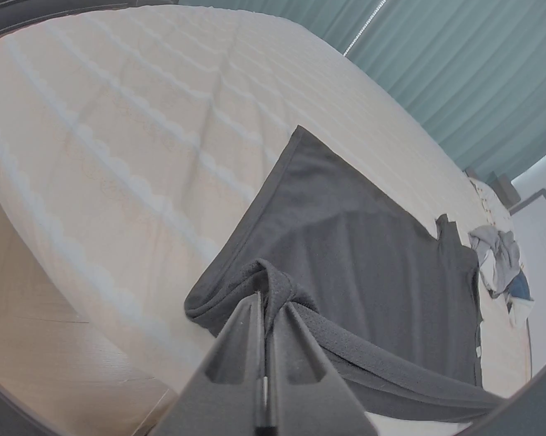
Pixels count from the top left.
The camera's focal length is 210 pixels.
Tell me the distance from the camera to the spot at pixel (149, 174). Answer in a sentence.

From the viewpoint of this photo, the spot at pixel (149, 174) is 174 mm away.

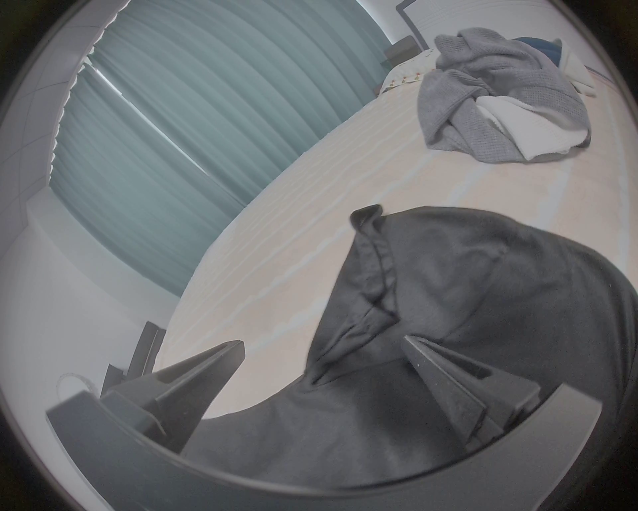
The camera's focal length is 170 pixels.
Tell me the distance from the camera to the spot at pixel (309, 205). Answer in a sentence.

From the viewpoint of this photo, the spot at pixel (309, 205) is 337 mm away.

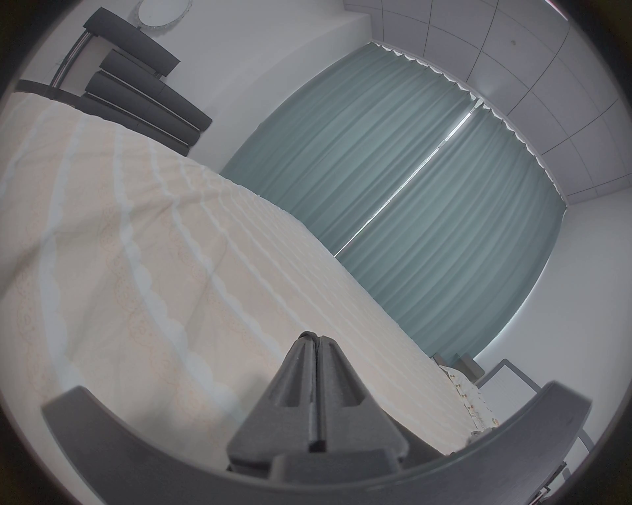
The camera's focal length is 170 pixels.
Tell me the distance from the camera to the spot at pixel (236, 249). Answer in a sentence.

From the viewpoint of this photo, the spot at pixel (236, 249) is 246 mm away.

